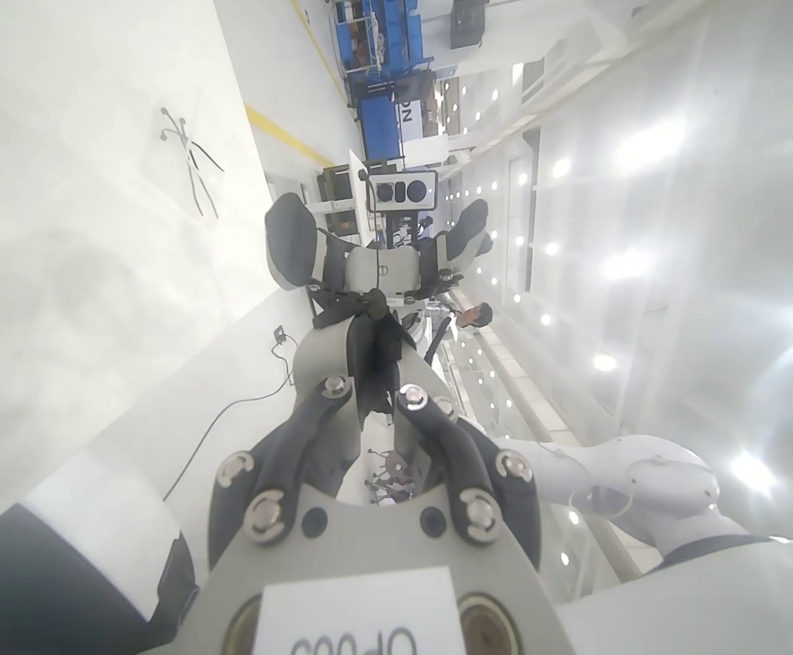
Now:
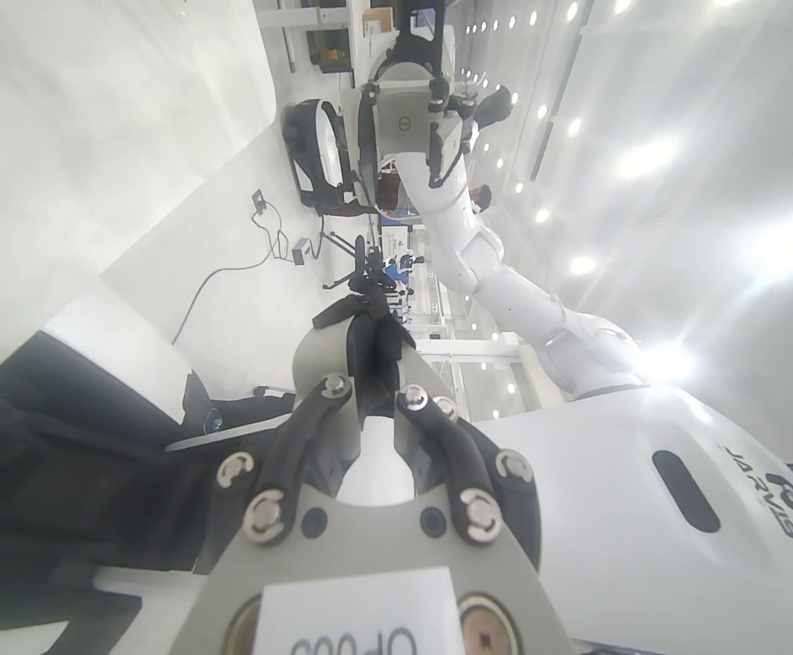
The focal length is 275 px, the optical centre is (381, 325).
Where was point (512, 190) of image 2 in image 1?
[511, 301]
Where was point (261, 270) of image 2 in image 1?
[276, 397]
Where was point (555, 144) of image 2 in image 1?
[539, 262]
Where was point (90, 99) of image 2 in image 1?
[114, 298]
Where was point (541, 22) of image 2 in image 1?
[501, 187]
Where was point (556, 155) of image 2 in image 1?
[543, 270]
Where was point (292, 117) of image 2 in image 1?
hidden
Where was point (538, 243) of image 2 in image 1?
[551, 345]
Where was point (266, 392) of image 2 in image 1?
hidden
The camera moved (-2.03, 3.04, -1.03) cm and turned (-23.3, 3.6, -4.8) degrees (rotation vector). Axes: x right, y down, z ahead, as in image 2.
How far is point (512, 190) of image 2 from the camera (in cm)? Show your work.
Match in image 1: (511, 301)
Lens distortion: small
Without the rotation = (511, 301) rotated by (23.3, -3.6, 4.8) degrees = (511, 192)
Shift in y = 192 − 190 = 2 px, too small to triangulate
Depth ≈ 572.1 cm
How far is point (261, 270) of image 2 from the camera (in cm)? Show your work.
Match in image 1: (276, 397)
Lens distortion: small
Without the rotation = (276, 397) rotated by (23.3, -3.6, 4.8) degrees = (256, 274)
Shift in x = 256 − 261 = -5 px, too small to triangulate
Depth ≈ 168.8 cm
